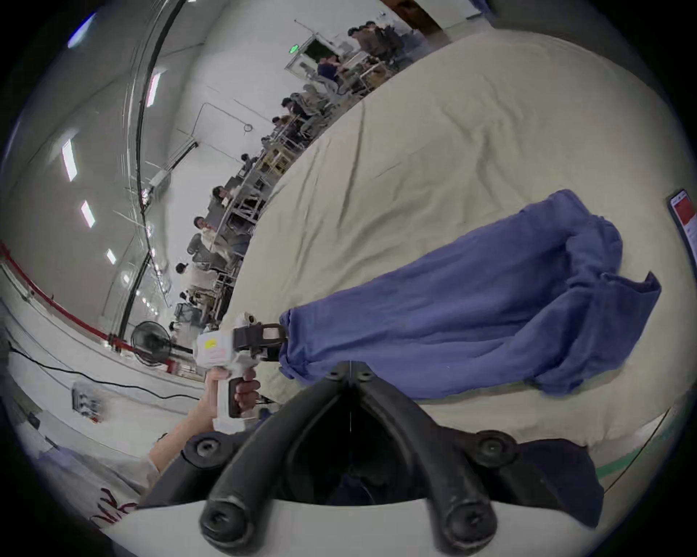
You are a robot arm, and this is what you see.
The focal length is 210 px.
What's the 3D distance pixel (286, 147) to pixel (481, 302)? 5.86 m
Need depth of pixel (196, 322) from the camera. 3.76 m
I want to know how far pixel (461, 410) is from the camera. 0.16 m
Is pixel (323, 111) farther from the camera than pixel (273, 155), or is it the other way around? pixel (273, 155)
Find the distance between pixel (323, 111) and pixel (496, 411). 5.58 m
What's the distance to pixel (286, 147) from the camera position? 4.56 m
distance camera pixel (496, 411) 0.13 m
